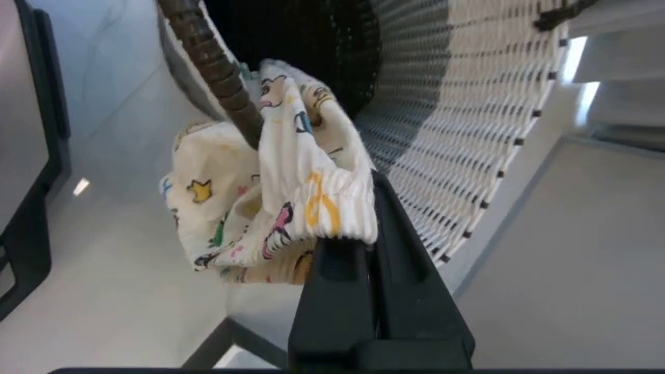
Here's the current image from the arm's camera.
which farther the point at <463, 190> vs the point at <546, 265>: The point at <546, 265>.
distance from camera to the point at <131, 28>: 516 mm.
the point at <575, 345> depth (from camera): 789 mm.
